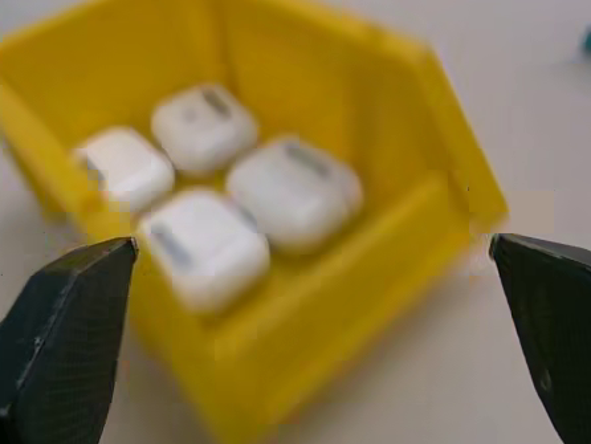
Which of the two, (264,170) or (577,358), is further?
(264,170)

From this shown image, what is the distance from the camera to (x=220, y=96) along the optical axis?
0.884 feet

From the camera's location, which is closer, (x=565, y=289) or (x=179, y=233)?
(x=565, y=289)

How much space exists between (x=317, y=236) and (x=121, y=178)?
96mm

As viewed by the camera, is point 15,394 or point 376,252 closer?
point 15,394

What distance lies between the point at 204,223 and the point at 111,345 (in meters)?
0.133

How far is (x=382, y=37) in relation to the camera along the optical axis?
18.7 centimetres

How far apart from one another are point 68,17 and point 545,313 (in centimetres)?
22.3

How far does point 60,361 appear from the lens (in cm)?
6.3

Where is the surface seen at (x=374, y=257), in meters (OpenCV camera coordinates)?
(0.024, 0.011, 0.168)

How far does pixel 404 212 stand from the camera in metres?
0.172

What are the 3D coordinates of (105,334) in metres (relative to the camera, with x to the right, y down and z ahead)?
(-0.030, 0.018, 0.079)

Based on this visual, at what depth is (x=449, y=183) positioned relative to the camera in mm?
184

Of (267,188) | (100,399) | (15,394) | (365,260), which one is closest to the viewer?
(15,394)

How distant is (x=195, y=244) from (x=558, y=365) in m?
0.147

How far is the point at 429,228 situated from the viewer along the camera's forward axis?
180 millimetres

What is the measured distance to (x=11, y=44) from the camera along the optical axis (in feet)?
0.698

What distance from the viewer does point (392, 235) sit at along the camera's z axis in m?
0.170

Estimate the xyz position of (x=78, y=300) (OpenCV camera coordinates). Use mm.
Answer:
(-30, 11, 69)

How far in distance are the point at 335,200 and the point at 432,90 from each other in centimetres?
6.2

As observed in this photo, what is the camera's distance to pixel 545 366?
8.6 centimetres

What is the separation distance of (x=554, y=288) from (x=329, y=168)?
15.2cm

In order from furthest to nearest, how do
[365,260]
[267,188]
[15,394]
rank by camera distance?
1. [267,188]
2. [365,260]
3. [15,394]
